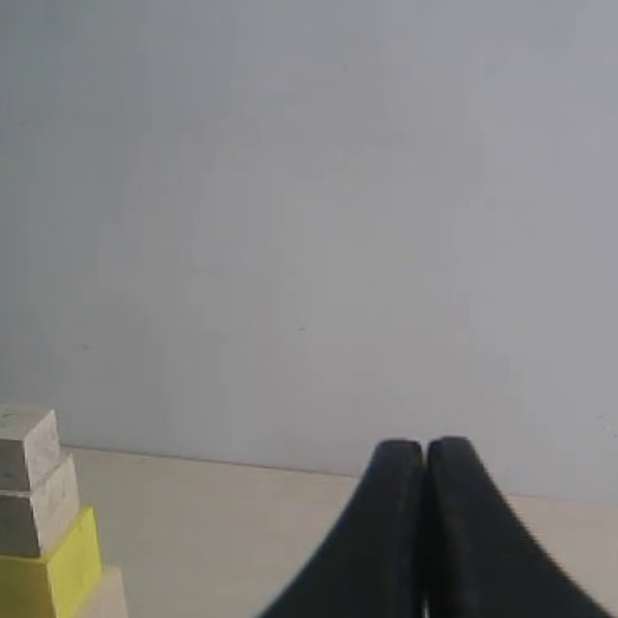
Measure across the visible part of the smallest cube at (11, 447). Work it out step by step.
Actual size ≈ 5.3 cm
Endpoints: (11, 406), (11, 489)
Apparent size = 489 - 406 = 83 px
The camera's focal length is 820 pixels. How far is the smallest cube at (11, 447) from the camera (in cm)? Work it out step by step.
Depth = focal length × actual size / apparent size = 820 × 5.3 / 83 = 52.4 cm
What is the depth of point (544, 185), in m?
0.692
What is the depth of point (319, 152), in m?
0.716
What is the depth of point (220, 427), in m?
0.845
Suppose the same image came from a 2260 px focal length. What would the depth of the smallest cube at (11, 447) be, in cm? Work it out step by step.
Depth = focal length × actual size / apparent size = 2260 × 5.3 / 83 = 144.3 cm
